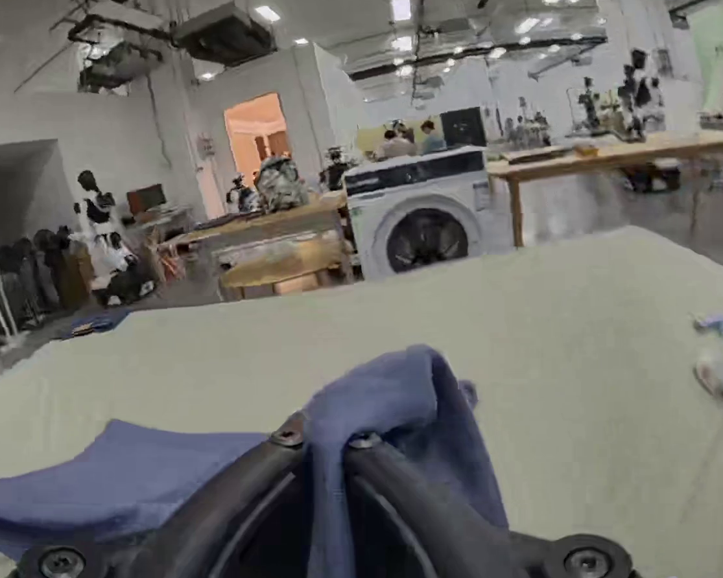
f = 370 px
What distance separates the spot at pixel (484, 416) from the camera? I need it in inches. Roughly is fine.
18 in

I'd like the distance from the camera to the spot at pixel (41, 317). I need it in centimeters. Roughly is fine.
369 cm

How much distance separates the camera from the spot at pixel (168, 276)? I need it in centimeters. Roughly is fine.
423 cm

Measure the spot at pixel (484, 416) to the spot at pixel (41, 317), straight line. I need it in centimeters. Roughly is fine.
547 cm

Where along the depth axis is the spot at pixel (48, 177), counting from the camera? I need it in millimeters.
3813 mm

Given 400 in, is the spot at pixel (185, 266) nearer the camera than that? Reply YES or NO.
YES

